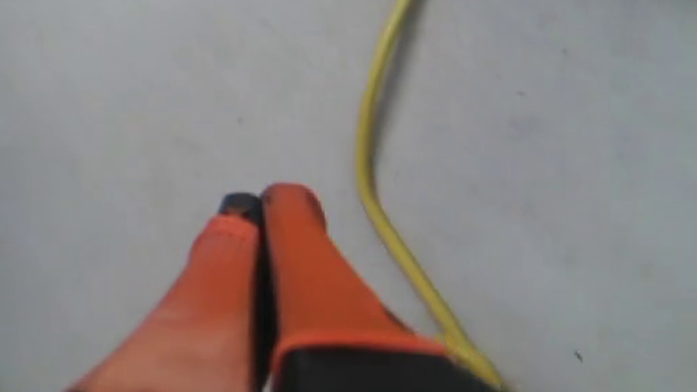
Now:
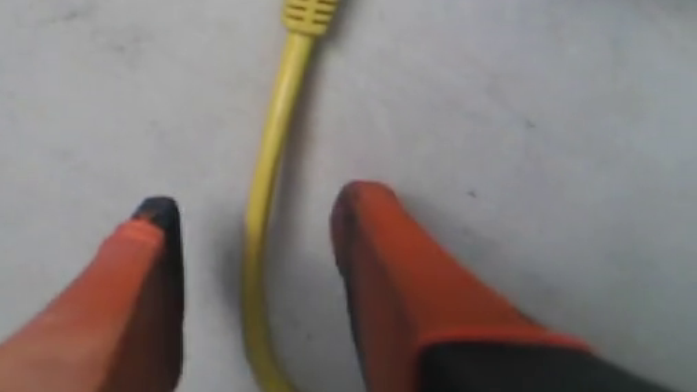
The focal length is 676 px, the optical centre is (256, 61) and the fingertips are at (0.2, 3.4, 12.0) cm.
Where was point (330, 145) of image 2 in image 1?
[428, 43]
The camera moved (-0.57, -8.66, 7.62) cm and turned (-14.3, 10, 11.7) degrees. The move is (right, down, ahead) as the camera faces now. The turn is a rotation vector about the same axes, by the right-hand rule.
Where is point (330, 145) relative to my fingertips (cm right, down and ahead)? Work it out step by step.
In image 1: (428, 43)
Lens distortion: small
Corrected for the turn = (428, 43) rotated by (14.3, -10, -11.7) degrees = (287, -151)
Disparity in y = -151 - 145 = -296 px
Pixels from centre = -151 - 61 = -212 px
Depth = (focal length * move down - pixels from centre * move ahead) / disparity = (676 * (-8.66) - (-212) * 7.62) / (-296) = (-5854.16 - (-1615.44)) / (-296) = -4238.72 / (-296) = 14.3 cm
Right of the camera = (x - centre x) * depth / focal length = (330 - 256) * 14.3 / 676 = 1.6 cm
Down from the camera = (y - centre y) * depth / focal length = (145 - 61) * 14.3 / 676 = 1.8 cm
From the fingertips = (right, down, depth) - fingertips = (1.6, 1.8, 14.3) - (0.2, 3.4, 12.0) = (1.4, -1.6, 2.3) cm
Would the fingertips close on that exact spot? no
